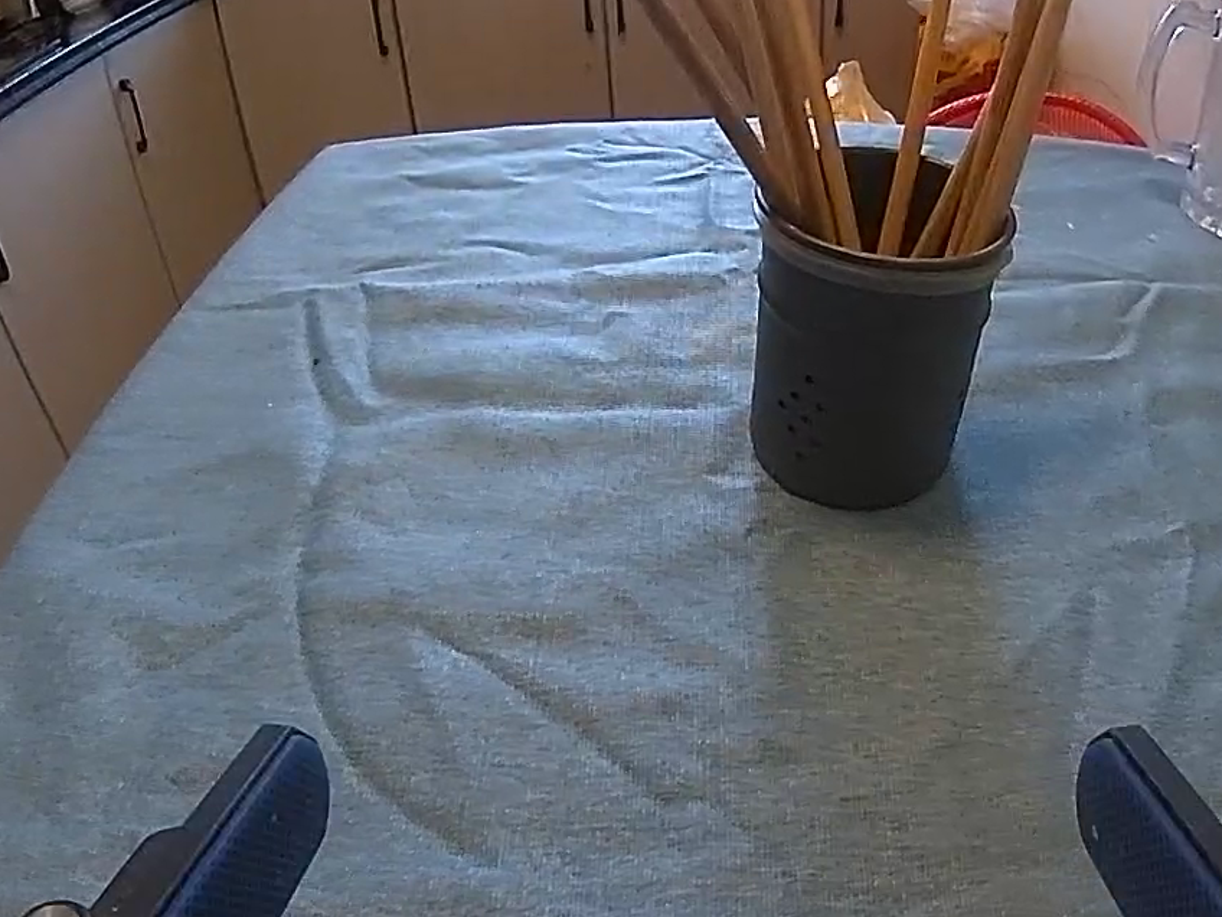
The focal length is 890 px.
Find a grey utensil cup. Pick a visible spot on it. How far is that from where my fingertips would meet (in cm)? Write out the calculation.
Where the fingertips would meet: pixel (704, 708), depth ≈ 13.1 cm
Grey utensil cup: pixel (868, 345), depth ≈ 25.6 cm
Ahead = object depth - fingertip depth = 25.6 - 13.1 = 12.5 cm
Right of the fingertips ≈ 4.8 cm
Down from the fingertips ≈ -7.4 cm
Total distance = √(ahead² + right² + down²) = √(12.5² + 4.8² + (-7.4)²) = 15.3 cm
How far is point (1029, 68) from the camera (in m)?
0.239
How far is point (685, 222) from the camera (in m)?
0.464
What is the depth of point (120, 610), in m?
0.265
